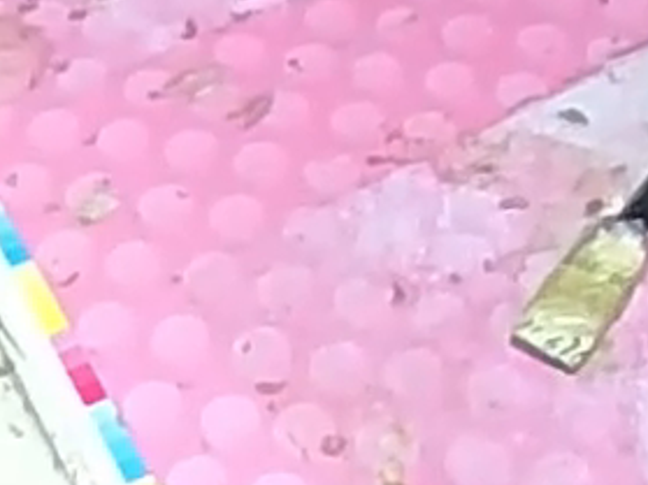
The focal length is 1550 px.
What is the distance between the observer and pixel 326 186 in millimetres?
331

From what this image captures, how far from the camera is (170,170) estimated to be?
33.7cm

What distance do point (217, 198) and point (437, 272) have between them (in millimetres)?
51

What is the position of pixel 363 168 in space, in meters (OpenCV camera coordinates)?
(0.008, -0.016, 0.334)

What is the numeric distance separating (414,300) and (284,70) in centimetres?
7.4

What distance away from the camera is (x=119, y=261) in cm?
32.2

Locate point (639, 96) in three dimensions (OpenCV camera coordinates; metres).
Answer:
(0.070, -0.032, 0.349)

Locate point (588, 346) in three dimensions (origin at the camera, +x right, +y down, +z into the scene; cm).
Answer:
(5.1, 2.0, 29.9)

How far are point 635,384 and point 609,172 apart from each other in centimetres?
5.6

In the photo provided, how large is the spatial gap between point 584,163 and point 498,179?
19 millimetres

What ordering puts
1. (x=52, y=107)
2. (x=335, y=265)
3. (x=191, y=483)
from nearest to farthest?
(x=191, y=483), (x=335, y=265), (x=52, y=107)

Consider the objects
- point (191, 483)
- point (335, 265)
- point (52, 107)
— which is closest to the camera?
point (191, 483)

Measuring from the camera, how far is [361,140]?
13.35 inches

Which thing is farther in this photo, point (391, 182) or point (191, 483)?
point (391, 182)

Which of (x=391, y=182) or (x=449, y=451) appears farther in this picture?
(x=391, y=182)

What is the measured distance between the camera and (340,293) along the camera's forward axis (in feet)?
1.022

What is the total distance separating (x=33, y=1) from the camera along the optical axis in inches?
14.68

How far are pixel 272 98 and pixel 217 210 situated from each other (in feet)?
0.118

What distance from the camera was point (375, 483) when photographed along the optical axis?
282mm

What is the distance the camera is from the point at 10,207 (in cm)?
33.2

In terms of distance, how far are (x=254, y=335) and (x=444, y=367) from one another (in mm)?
38

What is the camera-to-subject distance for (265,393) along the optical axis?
0.297 metres
